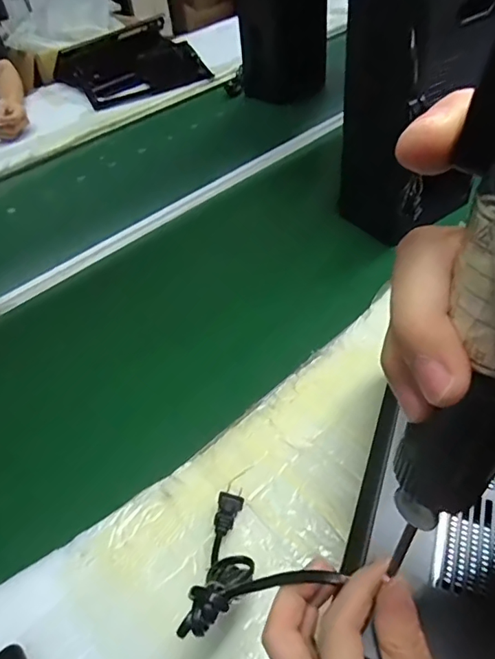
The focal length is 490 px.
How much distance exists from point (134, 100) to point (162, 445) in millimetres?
984

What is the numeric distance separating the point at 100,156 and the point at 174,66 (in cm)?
48.9

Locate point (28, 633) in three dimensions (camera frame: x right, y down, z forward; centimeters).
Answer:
(-18.9, 26.4, 42.2)

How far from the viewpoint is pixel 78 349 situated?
2.731 ft

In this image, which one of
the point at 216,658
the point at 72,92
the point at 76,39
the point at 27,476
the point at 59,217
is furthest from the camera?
the point at 76,39

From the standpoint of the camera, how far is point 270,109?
127.7cm

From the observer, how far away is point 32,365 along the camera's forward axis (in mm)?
818

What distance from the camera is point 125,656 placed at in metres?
0.410

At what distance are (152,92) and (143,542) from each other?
125.0 centimetres

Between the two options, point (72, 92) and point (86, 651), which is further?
point (72, 92)

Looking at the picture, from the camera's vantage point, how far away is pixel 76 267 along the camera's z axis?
0.807 m

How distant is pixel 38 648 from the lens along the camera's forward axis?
0.416m

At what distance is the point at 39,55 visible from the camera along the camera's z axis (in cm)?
150.7

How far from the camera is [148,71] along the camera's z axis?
55.68 inches

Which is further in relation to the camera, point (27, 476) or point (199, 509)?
point (27, 476)

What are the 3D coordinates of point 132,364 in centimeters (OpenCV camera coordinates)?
(-19.9, 6.0, 84.3)

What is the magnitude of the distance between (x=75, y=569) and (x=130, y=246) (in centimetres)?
52.5

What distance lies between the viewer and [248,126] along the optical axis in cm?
123.8

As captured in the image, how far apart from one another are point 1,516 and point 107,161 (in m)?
0.762

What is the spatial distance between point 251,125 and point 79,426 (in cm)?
85.5

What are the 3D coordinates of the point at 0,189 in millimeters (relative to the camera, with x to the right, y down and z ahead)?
(-523, -296, 1034)

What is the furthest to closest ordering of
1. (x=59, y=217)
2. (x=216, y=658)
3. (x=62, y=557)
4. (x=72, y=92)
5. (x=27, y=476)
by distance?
(x=72, y=92) → (x=59, y=217) → (x=27, y=476) → (x=62, y=557) → (x=216, y=658)
